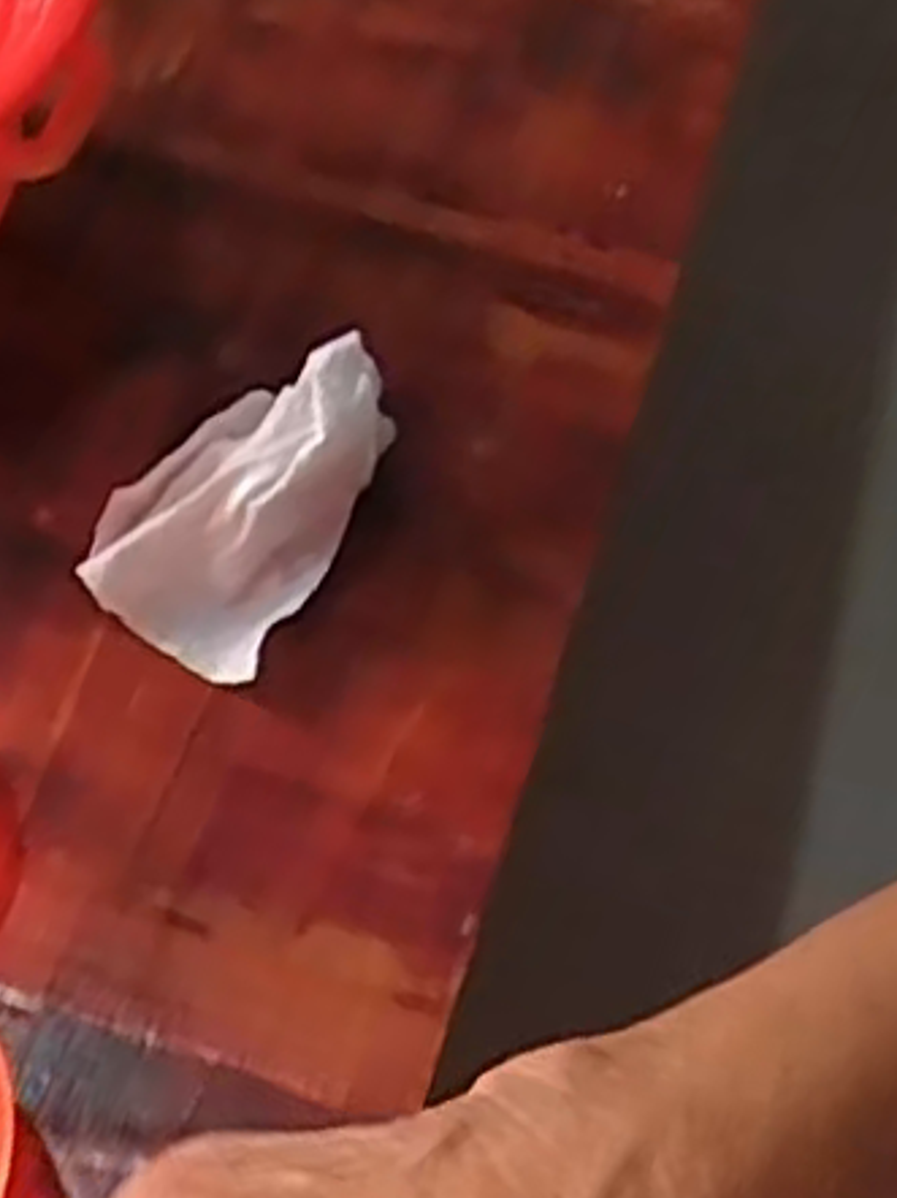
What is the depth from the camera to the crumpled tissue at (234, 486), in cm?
50.8
